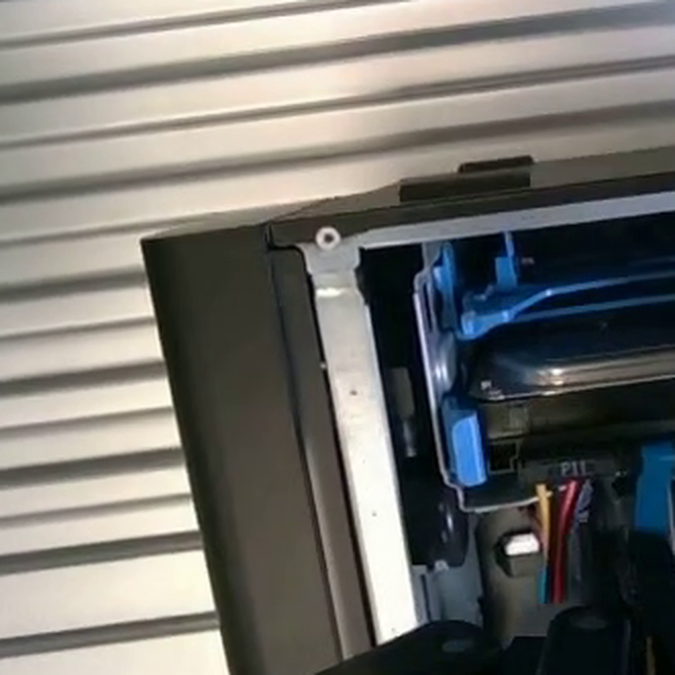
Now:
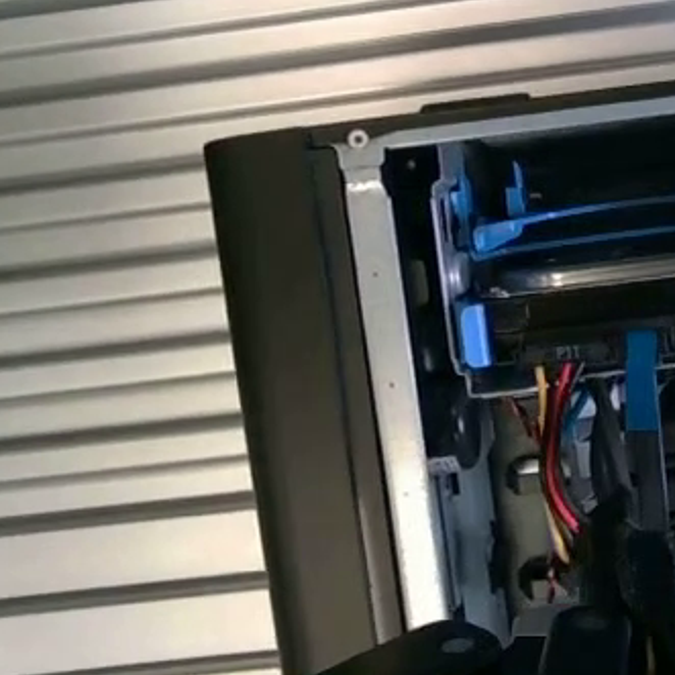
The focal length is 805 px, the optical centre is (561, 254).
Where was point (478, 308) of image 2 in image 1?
[471, 420]
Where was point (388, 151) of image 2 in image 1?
[364, 252]
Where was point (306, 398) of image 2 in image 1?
[277, 531]
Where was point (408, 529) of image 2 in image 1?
hidden
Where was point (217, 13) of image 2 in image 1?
[150, 9]
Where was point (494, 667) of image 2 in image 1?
on the gripper
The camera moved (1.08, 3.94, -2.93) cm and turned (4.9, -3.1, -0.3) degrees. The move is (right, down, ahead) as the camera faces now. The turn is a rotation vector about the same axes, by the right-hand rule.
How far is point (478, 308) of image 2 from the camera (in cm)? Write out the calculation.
Same point in image 1: (471, 420)
Lens distortion: small
Corrected for the turn = (471, 420) rotated by (-4.9, 3.1, 0.3) degrees = (512, 492)
Parallax in y = 492 − 308 = 184 px
Pixels from centre = 492 − 254 = 238 px
Depth = (focal length × move down − pixels from centre × move ahead) ÷ parallax = (805 × 3.94 − 238 × (-2.93)) ÷ 184 = (3171.7 − (-697.34)) ÷ 184 = 3869.04 ÷ 184 = 21.0 cm
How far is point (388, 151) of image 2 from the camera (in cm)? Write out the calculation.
Same point in image 1: (364, 252)
Lens distortion: small
Corrected for the turn = (364, 252) rotated by (-4.9, 3.1, 0.3) degrees = (409, 320)
Parallax in y = 320 − 151 = 169 px
Pixels from centre = 320 − 254 = 66 px
Depth = (focal length × move down − pixels from centre × move ahead) ÷ parallax = (805 × 3.94 − 66 × (-2.93)) ÷ 169 = (3171.7 − (-193.38)) ÷ 169 = 3365.08 ÷ 169 = 19.9 cm
